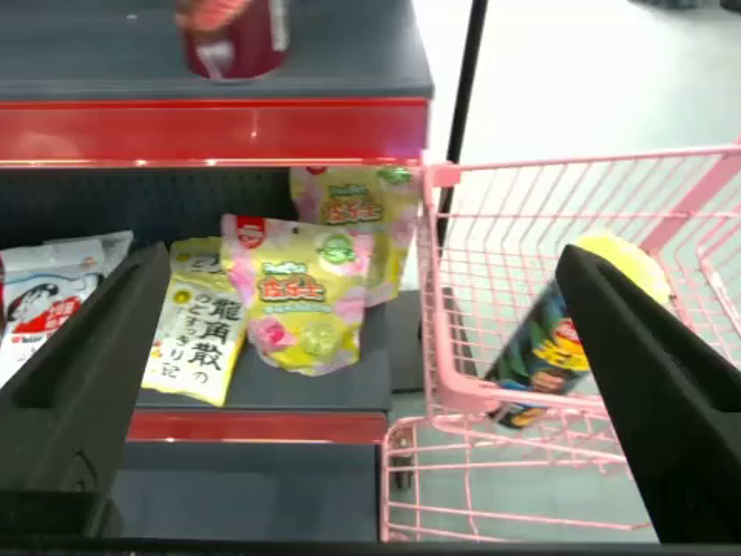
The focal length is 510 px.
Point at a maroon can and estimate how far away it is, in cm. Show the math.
Location: (236, 33)
Edge pixels: (186, 40), (287, 40)
Apparent span = 287 - 186 = 101 px
True span ≈ 6.0 cm
Depth = focal length · true span / apparent span = 510 · 6.0 / 101 = 30.3 cm
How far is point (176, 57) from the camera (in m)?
0.34
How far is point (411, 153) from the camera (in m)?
0.31
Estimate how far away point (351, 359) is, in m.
0.65
